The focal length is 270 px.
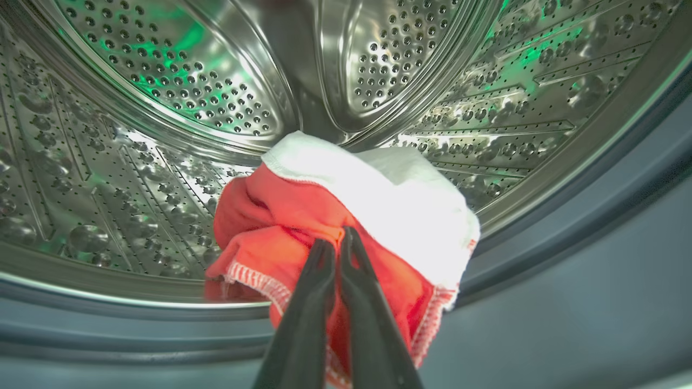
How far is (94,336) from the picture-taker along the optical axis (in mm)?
139

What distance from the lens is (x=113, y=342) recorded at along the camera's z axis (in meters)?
0.143
